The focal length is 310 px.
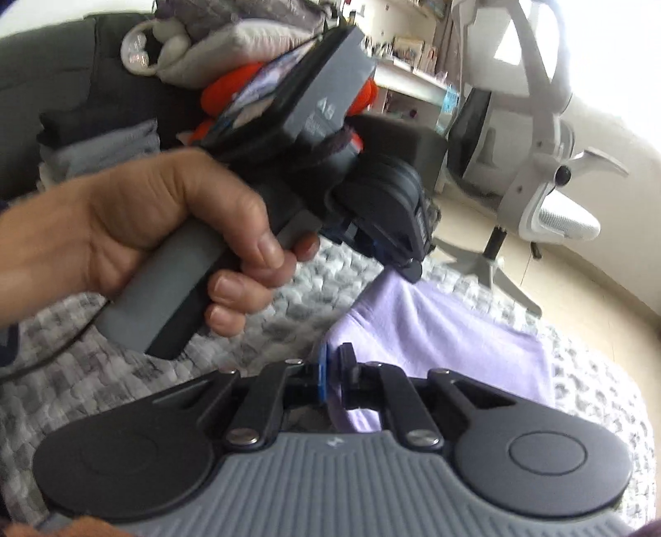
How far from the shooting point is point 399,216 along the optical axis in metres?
0.15

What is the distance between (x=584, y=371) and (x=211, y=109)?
0.72 m

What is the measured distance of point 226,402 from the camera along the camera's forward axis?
0.07 meters

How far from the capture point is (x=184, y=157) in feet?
0.37

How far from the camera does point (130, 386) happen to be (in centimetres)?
16.4

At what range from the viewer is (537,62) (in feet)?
1.46

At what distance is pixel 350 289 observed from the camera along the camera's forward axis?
0.29 m

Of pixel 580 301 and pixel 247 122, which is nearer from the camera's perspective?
pixel 247 122

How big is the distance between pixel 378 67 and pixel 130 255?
123.6cm

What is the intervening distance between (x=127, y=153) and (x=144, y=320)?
31.7cm

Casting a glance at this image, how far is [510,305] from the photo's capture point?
0.34 metres

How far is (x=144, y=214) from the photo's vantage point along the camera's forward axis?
110 mm

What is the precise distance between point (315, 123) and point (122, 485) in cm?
13.3

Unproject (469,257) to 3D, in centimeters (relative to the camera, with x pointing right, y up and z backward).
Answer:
(48.6, 5.9, -101.5)

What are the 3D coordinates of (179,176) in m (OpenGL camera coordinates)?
(-0.062, 0.040, -0.111)

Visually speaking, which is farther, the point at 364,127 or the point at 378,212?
the point at 364,127

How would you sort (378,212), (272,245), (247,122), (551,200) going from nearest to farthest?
(247,122) < (272,245) < (378,212) < (551,200)

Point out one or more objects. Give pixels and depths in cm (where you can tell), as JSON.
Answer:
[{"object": "grey quilted bed", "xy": [599, 380]}, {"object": "lilac garment", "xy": [446, 335], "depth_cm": 22.1}]
